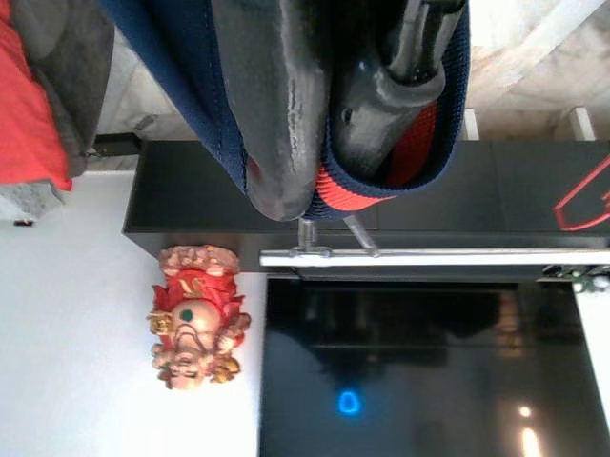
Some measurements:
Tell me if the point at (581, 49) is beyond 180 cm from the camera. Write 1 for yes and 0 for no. 0
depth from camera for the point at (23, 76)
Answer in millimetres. Roughly 625 mm.
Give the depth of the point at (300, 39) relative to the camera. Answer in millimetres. I'd estimate 94 mm.
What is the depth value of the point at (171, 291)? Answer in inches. Looks like 49.7 in.
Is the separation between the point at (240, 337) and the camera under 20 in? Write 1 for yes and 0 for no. 0
